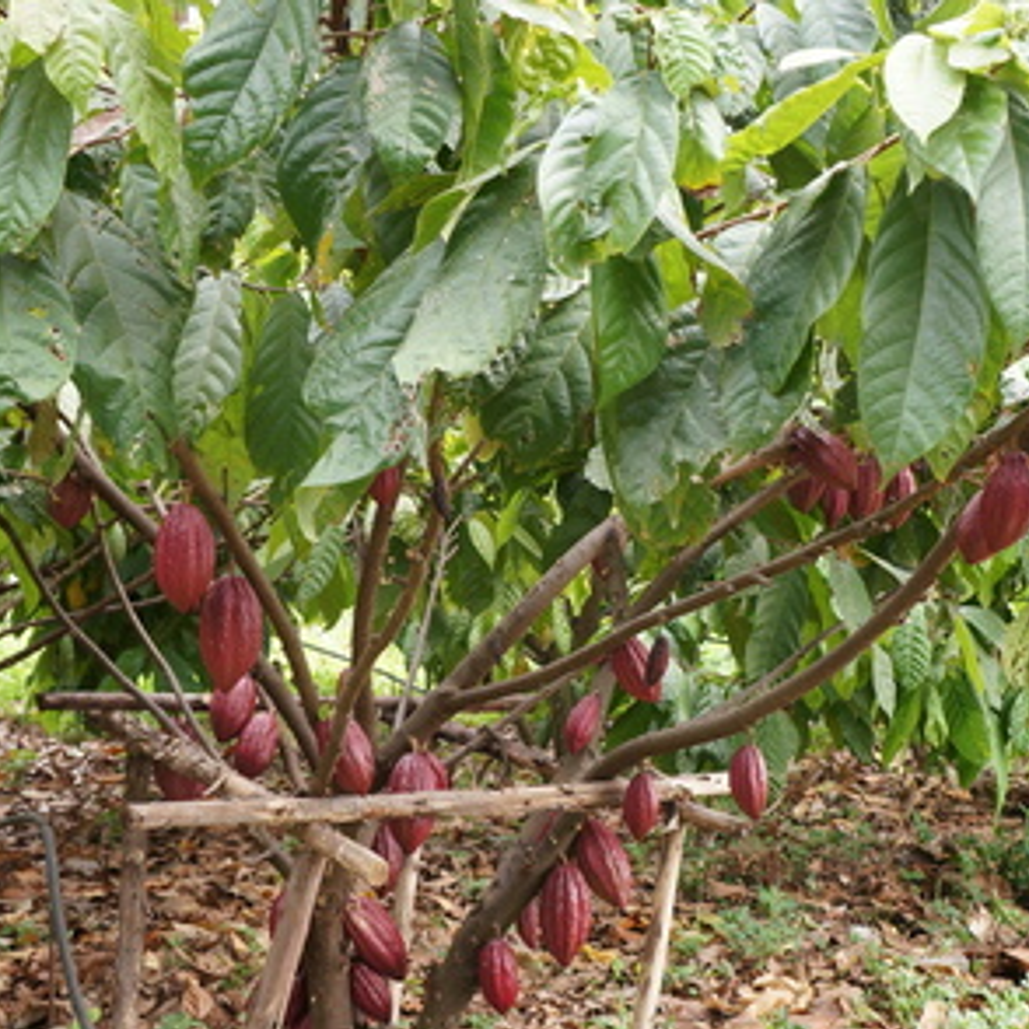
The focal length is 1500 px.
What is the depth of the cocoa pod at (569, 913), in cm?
200.4
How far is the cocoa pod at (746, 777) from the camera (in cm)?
203.3
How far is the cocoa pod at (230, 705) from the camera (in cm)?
185.7
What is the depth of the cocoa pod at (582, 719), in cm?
210.2
